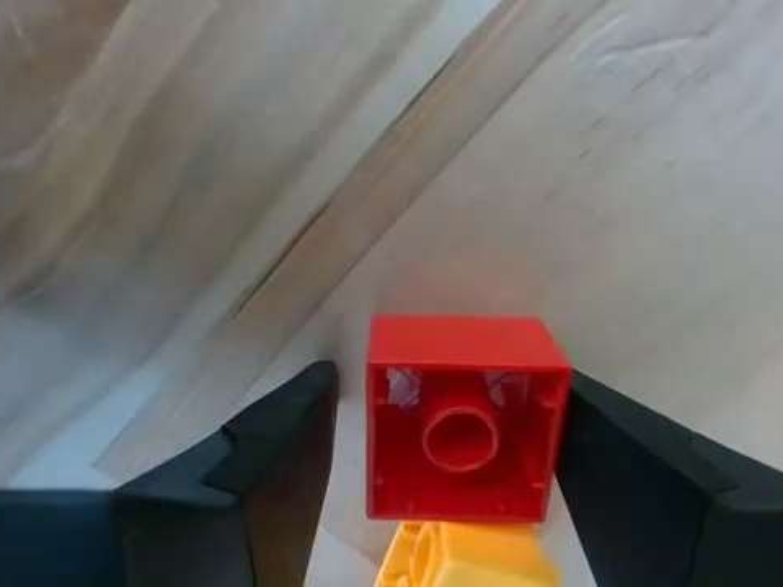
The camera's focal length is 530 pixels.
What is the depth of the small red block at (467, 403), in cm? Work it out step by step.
Real span ~ 3.7 cm
Endpoints: (464, 520), (471, 315)
Span in pixels = sqrt((471 - 464)**2 + (520 - 315)**2) = 205 px
Depth = focal length * real span / span in pixels = 530 * 3.7 / 205 = 9.6 cm
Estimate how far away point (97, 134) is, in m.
0.093
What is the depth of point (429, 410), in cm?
9.0
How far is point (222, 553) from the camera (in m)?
0.049
